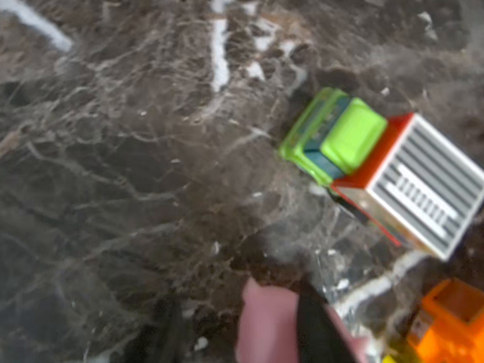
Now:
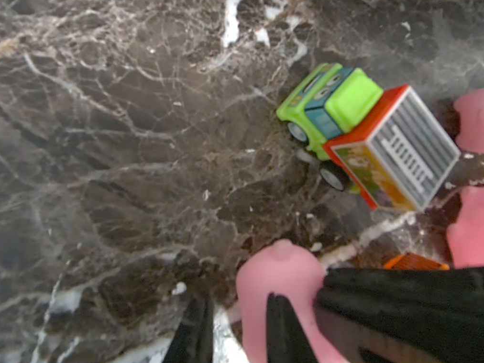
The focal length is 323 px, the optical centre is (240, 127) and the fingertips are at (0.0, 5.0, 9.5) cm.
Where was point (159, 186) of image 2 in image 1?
[169, 246]
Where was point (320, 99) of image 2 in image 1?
[317, 140]
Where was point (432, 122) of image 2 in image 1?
[449, 150]
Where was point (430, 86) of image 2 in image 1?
[464, 81]
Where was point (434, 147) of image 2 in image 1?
[455, 180]
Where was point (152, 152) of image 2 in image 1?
[157, 214]
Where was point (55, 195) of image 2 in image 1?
[73, 270]
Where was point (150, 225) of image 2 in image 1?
[165, 285]
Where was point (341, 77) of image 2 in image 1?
[338, 110]
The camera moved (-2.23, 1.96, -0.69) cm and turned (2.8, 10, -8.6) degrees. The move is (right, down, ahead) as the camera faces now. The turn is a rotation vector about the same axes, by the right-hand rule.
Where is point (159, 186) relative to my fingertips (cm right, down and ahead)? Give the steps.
Same point in image 1: (169, 246)
Lens distortion: small
Corrected for the turn = (169, 246) rotated by (-2.8, -10, 8.6) degrees = (85, 255)
Disparity in x = 85 - 159 = -74 px
Pixels from centre = 85 - 240 = -155 px
Depth = (focal length · move right - pixels from centre · move ahead) / disparity = (323 · (-2.23) - (-155) · (-0.69)) / (-74) = (-720.29 - 106.95) / (-74) = -827.24 / (-74) = 11.2 cm
Right of the camera = (x - centre x) · depth / focal length = (159 - 240) · 11.2 / 323 = -2.8 cm
Down from the camera = (y - centre y) · depth / focal length = (186 - 127) · 11.2 / 323 = 2.0 cm
From the fingertips = (right, down, depth) - fingertips = (-2.8, 2.0, 11.2) - (0.0, 5.0, 9.5) = (-2.8, -3.0, 1.7) cm
Would the fingertips close on that exact spot? no
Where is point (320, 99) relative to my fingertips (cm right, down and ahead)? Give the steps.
Same point in image 1: (317, 140)
Lens distortion: small
Corrected for the turn = (317, 140) rotated by (-2.8, -10, 8.6) degrees = (256, 162)
Disparity in x = 256 - 320 = -64 px
Pixels from centre = 256 - 240 = 16 px
Depth = (focal length · move right - pixels from centre · move ahead) / disparity = (323 · (-2.23) - 16 · (-0.69)) / (-64) = (-720.29 - (-11.04)) / (-64) = -709.25 / (-64) = 11.1 cm
Right of the camera = (x - centre x) · depth / focal length = (320 - 240) · 11.1 / 323 = 2.7 cm
Down from the camera = (y - centre y) · depth / focal length = (99 - 127) · 11.1 / 323 = -1.0 cm
From the fingertips = (right, down, depth) - fingertips = (2.7, -1.0, 11.1) - (0.0, 5.0, 9.5) = (2.7, -6.0, 1.6) cm
Would the fingertips close on that exact spot? no
